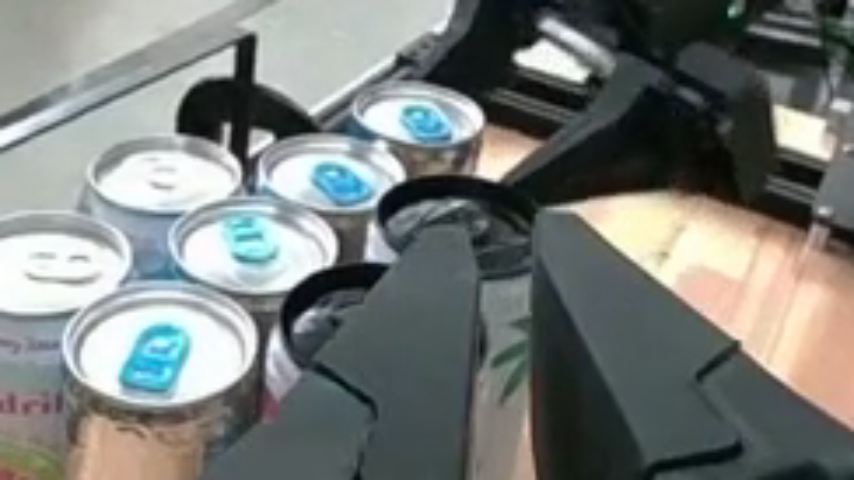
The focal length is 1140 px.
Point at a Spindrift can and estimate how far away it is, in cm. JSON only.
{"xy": [159, 352], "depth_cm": 30.4}
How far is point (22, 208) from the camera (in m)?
2.231
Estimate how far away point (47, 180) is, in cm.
233.7
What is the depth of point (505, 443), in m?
0.362
